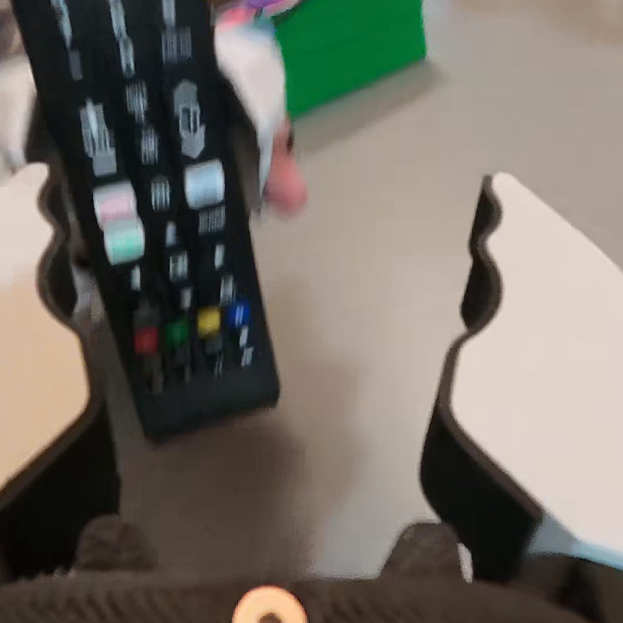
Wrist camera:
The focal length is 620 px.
Is distance camera to point column 572, row 360 smaller than 20 cm? Yes or no?
Answer:
Yes.
Which sits in front relative to the camera, point column 193, row 438 or point column 433, row 473? Answer in a sentence.
Answer:
Weighing point column 193, row 438 against point column 433, row 473 for camera distance, the nearer is point column 433, row 473.
Quick one: depth of point column 13, row 266 (cm)? Answer in a sentence.
Answer:
From the viewpoint of this photo, point column 13, row 266 is 9.2 cm away.
Tell me the distance from the camera to point column 167, row 103. (Unit: cm) Answer in a sentence.
Answer:
Point column 167, row 103 has a depth from the camera of 14.7 cm.
Is point column 382, row 505 at less than 19 cm from the camera? Yes or no?
Answer:
No.
